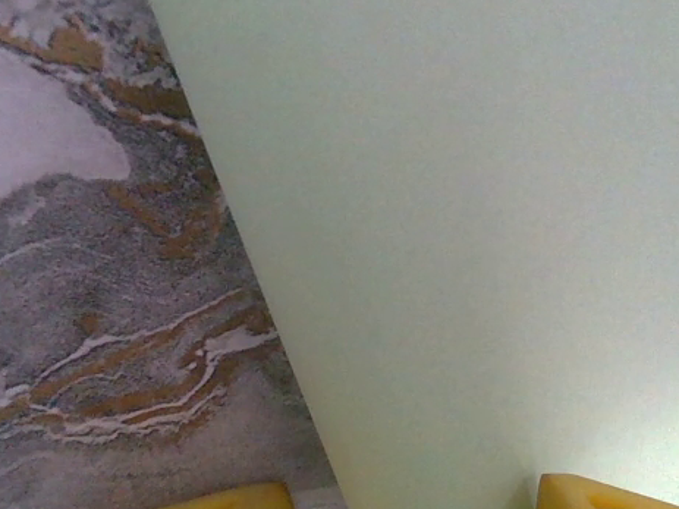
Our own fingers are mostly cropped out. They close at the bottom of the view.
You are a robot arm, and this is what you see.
Where's the green paper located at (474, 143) relative to the claw, left or right? right
How far is the green paper from the tool's pointing line, up or down, in the wrist camera image? up by 5.5 cm
Forward gap along the gripper's axis between gripper tips and the green paper? about 1.8 cm
